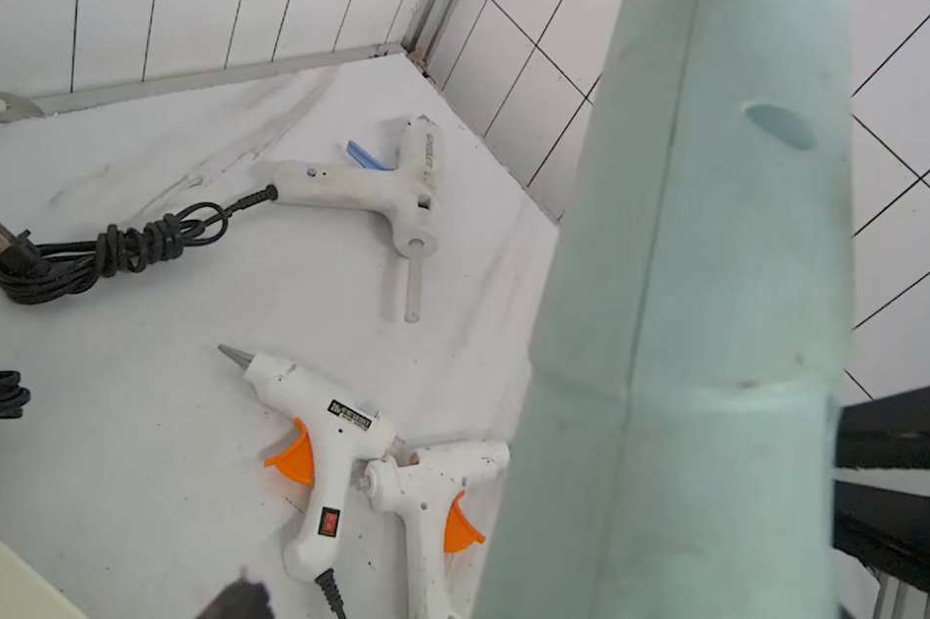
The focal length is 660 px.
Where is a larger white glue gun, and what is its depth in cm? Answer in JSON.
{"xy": [342, 432], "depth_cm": 42.4}
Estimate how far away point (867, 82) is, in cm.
56.0
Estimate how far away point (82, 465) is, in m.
0.360
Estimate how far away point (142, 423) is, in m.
0.389
